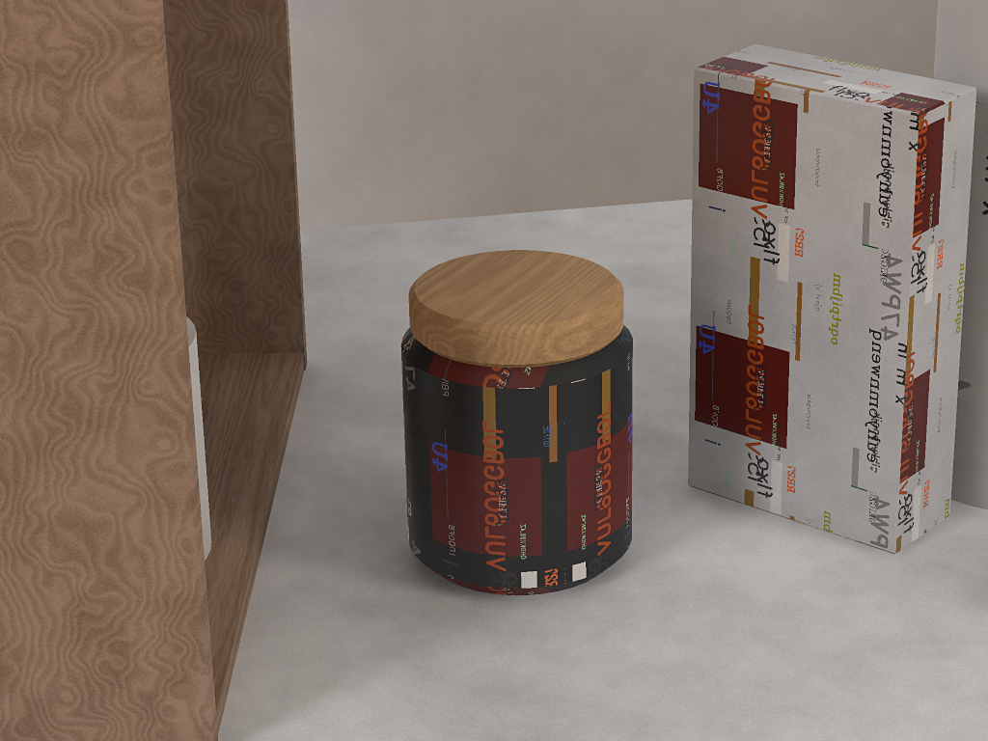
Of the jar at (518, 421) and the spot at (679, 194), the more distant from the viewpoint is the spot at (679, 194).
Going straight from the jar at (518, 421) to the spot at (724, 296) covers 0.107 m.
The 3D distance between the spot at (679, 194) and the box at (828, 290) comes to 0.602 m.
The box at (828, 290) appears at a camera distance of 0.826 m.
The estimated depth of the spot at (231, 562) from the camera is 0.832 m.
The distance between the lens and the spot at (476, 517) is 0.808 m.
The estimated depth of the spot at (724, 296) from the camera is 0.856 m.
